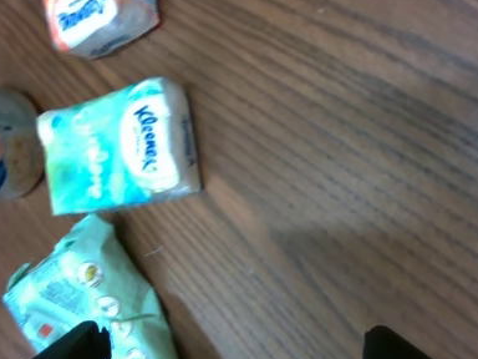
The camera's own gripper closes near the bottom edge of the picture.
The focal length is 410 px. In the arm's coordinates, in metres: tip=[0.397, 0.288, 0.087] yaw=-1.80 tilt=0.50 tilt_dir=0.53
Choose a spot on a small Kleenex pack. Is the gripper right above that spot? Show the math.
Small Kleenex pack: pixel (118, 140)
Spot straight below the gripper: (318, 260)
Offset right in the image ≈ -0.085 m
Offset up in the image ≈ 0.053 m
Image right, in the arm's axes = (cos(yaw), sin(yaw)) = (cos(-1.80), sin(-1.80)) = (-0.227, -0.974)
Image up, in the arm's axes = (-sin(yaw), cos(yaw)) = (0.974, -0.227)
Move = offset right * image right + offset up * image up = -0.085 * (-0.227, -0.974) + 0.053 * (0.974, -0.227) = (0.071, 0.071) m
Goal = tip + move = (0.397, 0.288) + (0.071, 0.071) = (0.468, 0.359) m
Distance to move = sqrt(0.071^2 + 0.071^2) = 0.100 m
Lined up (within 0.02 m)? 0.100 >= 0.02, so no
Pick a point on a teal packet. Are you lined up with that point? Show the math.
Teal packet: pixel (86, 286)
Spot straight below the gripper: (318, 260)
Offset right in the image ≈ -0.104 m
Offset up in the image ≈ -0.015 m
Image right, in the arm's axes = (cos(yaw), sin(yaw)) = (cos(-1.80), sin(-1.80)) = (-0.227, -0.974)
Image up, in the arm's axes = (-sin(yaw), cos(yaw)) = (0.974, -0.227)
Move = offset right * image right + offset up * image up = -0.104 * (-0.227, -0.974) + (-0.015) * (0.974, -0.227) = (0.009, 0.105) m
Goal = tip + move = (0.397, 0.288) + (0.009, 0.105) = (0.406, 0.393) m
Distance to move = sqrt(0.009^2 + 0.105^2) = 0.105 m
Lined up (within 0.02 m)? 0.105 >= 0.02, so no
